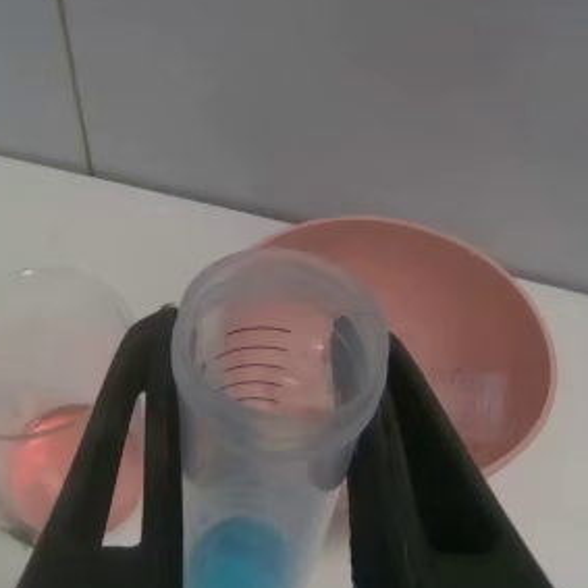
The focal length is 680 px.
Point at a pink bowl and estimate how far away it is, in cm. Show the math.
Location: (464, 318)
Edge pixels: (343, 219), (544, 421)
Apparent size = √((544 − 343)² + (421 − 219)²) = 285 px
Real size ≈ 13.4 cm
Distance from the camera = focal length × real size ÷ apparent size = 680 × 13.4 ÷ 285 = 32.0 cm
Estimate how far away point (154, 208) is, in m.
0.45
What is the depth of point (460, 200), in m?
0.39
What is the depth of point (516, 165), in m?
0.36
